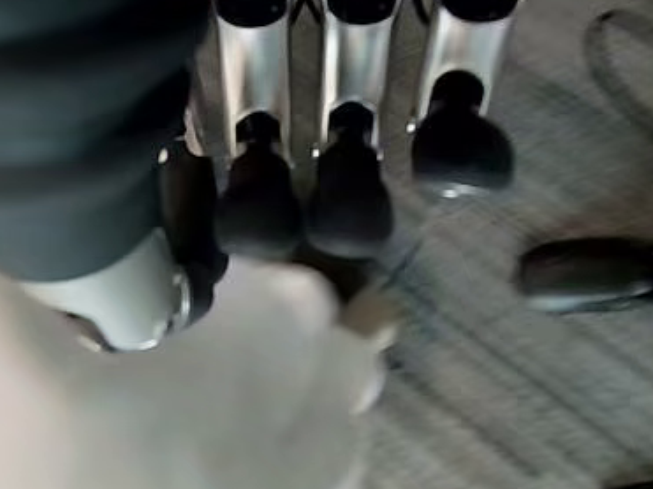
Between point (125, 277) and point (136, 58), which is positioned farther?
point (125, 277)

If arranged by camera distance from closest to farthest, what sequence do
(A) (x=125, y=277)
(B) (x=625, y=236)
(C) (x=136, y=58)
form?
1. (C) (x=136, y=58)
2. (A) (x=125, y=277)
3. (B) (x=625, y=236)

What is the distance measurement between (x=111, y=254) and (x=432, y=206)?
54.5cm

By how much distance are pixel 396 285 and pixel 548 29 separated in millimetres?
300

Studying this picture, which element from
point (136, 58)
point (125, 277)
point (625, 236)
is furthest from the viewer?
point (625, 236)

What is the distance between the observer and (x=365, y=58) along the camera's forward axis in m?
0.126

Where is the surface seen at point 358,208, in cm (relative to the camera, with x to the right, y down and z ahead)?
(0.6, -0.8, 11.7)

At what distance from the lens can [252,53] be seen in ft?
0.381

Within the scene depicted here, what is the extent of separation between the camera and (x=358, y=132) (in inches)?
5.16

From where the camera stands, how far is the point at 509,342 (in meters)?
0.603

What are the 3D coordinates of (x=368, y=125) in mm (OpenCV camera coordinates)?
(10, -29, 134)

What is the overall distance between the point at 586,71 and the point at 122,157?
0.585m

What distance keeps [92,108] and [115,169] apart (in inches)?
0.47

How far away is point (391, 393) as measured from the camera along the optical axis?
63.2 cm

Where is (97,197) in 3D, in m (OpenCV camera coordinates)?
(-0.032, -0.007, 0.075)

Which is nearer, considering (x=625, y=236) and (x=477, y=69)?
(x=477, y=69)

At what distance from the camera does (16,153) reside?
0.065 metres

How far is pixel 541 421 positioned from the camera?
0.602 metres

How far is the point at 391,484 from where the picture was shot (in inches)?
25.05

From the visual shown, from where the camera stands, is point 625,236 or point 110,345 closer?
point 110,345

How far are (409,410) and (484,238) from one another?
204mm

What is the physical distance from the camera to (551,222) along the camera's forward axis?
58.4cm

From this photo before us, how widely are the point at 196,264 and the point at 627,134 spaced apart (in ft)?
1.806
